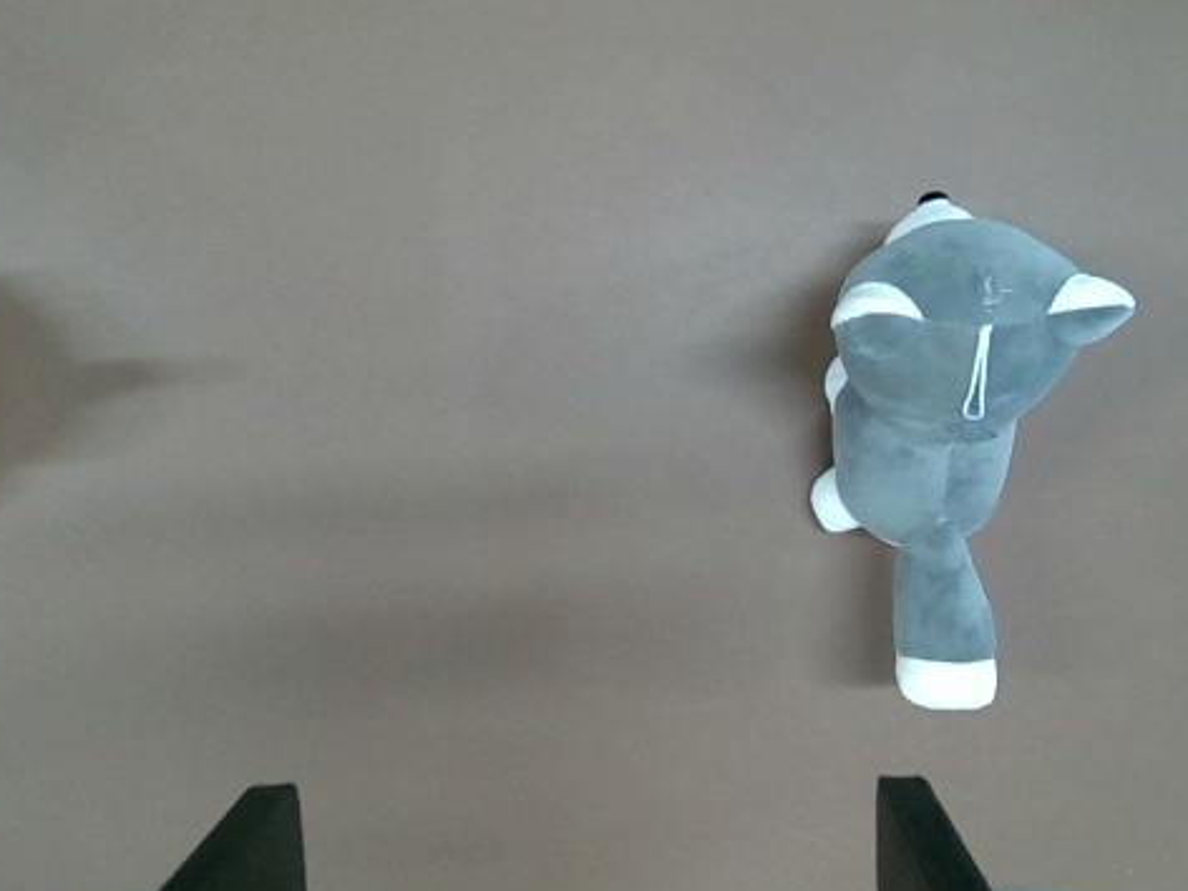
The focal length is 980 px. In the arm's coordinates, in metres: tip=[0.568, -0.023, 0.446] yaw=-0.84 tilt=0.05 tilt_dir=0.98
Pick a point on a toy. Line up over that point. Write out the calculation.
Toy: pixel (960, 323)
Spot straight below the gripper: (641, 488)
Offset right in the picture ≈ 0.153 m
Offset up in the picture ≈ 0.093 m
Picture right, in the arm's axes = (cos(yaw), sin(yaw)) = (cos(-0.84), sin(-0.84)) = (0.667, -0.745)
Picture up, in the arm's axes = (-sin(yaw), cos(yaw)) = (0.745, 0.667)
Move = offset right · picture right + offset up · picture up = 0.153 · (0.667, -0.745) + 0.093 · (0.745, 0.667) = (0.171, -0.052) m
New position = tip + move = (0.568, -0.023) + (0.171, -0.052) = (0.739, -0.075) m
Length of the move = √(0.171² + (-0.052)²) = 0.179 m
Lined up before the move (within 0.02 m)? 0.179 ≥ 0.02, so no
